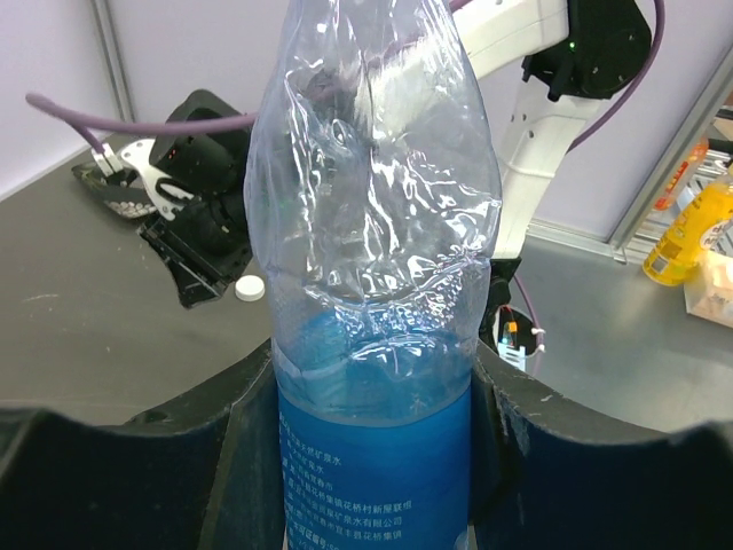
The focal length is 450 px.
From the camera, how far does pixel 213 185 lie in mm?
350

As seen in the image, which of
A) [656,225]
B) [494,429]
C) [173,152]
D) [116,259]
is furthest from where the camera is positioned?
[656,225]

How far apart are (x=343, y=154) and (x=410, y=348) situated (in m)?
0.04

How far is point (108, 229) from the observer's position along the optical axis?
68.3 centimetres

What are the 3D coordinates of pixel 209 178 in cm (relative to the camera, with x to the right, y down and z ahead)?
(-12.6, -7.6, 34.5)

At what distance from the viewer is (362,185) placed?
8.8cm

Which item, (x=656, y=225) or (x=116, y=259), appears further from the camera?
(x=656, y=225)

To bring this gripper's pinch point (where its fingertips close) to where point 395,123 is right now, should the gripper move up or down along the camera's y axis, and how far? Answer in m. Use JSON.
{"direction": "up", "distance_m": 0.050}

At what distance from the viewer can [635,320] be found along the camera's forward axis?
2.301ft

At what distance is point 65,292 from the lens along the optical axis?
0.59 metres

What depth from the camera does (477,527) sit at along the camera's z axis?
0.10m

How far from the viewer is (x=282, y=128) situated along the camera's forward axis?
0.09 meters

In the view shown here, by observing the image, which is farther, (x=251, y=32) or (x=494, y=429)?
(x=251, y=32)

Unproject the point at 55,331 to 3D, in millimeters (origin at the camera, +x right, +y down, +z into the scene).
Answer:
(-388, 68, 542)

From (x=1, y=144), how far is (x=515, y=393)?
91.0cm

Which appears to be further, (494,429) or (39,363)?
(39,363)

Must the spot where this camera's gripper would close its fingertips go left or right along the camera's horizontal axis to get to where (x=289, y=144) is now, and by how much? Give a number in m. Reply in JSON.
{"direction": "left", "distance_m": 0.017}

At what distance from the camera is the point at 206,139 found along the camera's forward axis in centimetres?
32.9

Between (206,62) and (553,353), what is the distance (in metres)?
0.78

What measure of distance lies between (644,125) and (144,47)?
0.89m

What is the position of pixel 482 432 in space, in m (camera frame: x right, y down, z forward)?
(0.022, 0.031, 0.089)

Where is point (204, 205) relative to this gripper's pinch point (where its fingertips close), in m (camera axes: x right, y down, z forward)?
(-0.148, -0.080, 0.240)

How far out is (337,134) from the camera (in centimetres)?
8.7

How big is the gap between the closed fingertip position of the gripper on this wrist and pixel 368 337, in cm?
6.1

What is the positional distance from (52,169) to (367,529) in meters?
0.93

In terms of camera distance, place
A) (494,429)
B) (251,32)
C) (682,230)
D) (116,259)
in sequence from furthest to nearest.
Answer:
(251,32)
(682,230)
(116,259)
(494,429)

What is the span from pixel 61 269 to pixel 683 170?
106.4 cm
